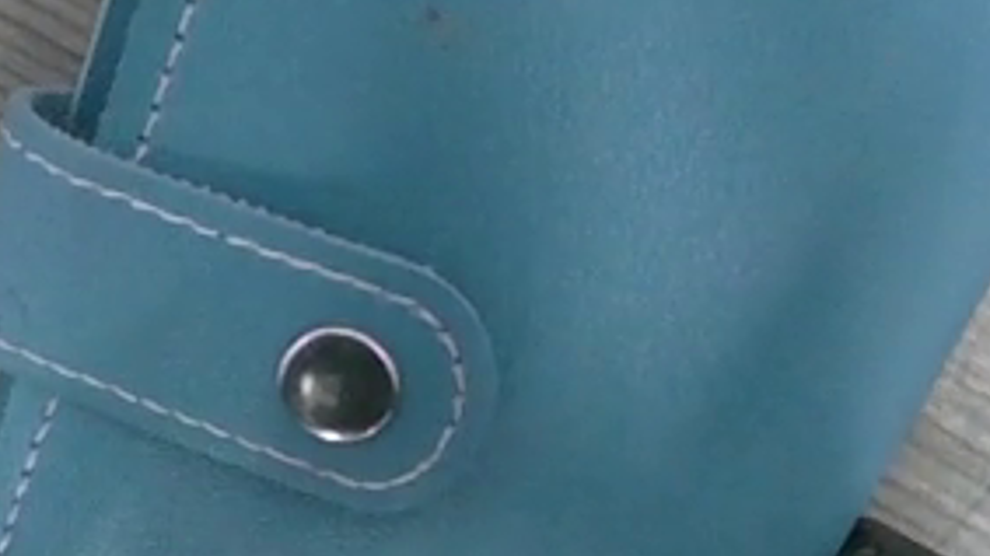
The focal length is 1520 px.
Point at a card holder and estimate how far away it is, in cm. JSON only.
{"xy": [505, 208], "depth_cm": 11.7}
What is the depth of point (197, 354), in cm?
12.1
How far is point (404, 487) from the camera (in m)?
0.123
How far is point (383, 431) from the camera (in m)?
0.121
